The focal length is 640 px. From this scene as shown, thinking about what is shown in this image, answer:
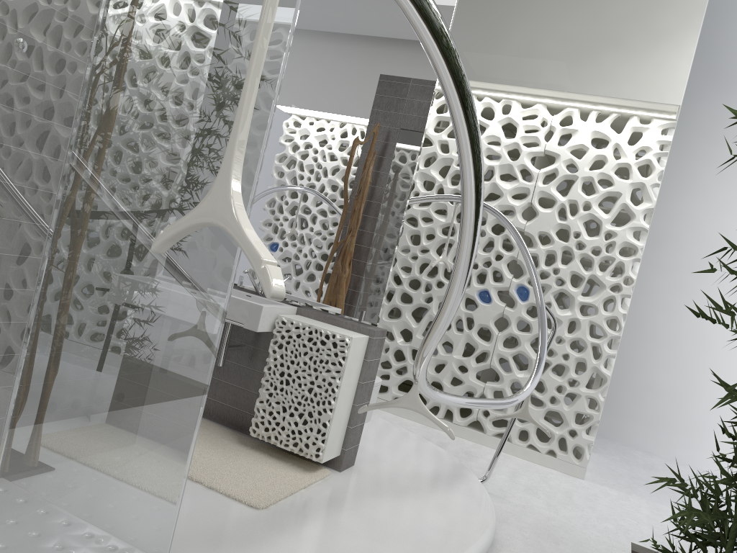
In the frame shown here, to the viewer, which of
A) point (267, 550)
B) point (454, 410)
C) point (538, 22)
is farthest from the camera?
point (454, 410)

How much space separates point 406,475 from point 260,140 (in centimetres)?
248

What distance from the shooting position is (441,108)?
6770 millimetres

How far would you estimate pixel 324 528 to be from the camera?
115 inches

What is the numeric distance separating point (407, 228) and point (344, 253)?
2.32 m

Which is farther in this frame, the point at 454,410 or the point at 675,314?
the point at 675,314

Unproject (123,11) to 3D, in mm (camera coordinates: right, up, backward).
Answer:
(-602, 650, -1568)

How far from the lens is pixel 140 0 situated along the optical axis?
161cm

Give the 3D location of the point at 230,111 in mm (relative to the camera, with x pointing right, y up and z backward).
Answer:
(-438, 525, -2029)

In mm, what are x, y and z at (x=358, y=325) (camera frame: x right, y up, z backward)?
(-57, -283, -3714)

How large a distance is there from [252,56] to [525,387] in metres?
3.24

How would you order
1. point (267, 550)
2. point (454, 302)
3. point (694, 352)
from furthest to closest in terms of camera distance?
1. point (694, 352)
2. point (267, 550)
3. point (454, 302)

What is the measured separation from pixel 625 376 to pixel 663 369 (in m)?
0.42

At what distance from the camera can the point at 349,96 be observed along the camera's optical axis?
13.0 feet

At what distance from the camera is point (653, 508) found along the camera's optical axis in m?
5.07

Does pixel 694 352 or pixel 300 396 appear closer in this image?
pixel 300 396

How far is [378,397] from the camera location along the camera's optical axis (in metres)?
6.14

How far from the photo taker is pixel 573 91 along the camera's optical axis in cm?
525

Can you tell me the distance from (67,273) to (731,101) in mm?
7650

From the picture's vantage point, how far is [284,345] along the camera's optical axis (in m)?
3.58

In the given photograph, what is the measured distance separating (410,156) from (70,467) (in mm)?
2597

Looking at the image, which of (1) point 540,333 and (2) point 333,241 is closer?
(2) point 333,241

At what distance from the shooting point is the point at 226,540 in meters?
2.58
